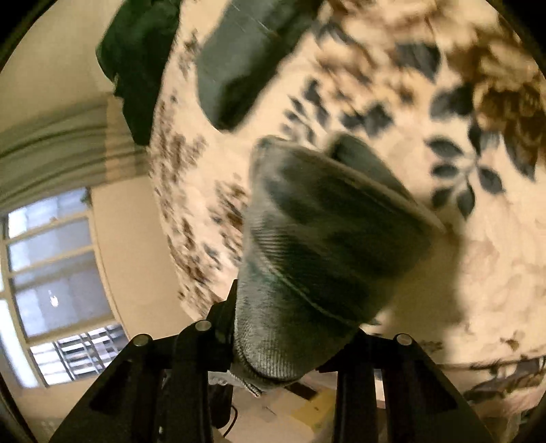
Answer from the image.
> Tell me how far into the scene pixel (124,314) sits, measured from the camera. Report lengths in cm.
114.5 cm.
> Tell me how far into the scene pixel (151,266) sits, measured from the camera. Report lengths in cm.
131.2 cm.
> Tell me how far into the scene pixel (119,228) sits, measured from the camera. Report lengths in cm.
124.1 cm.
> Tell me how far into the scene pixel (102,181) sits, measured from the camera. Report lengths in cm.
112.6 cm.
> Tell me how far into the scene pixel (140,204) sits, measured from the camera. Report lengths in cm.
135.8 cm.
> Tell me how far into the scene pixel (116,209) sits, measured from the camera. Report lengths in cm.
124.6 cm.
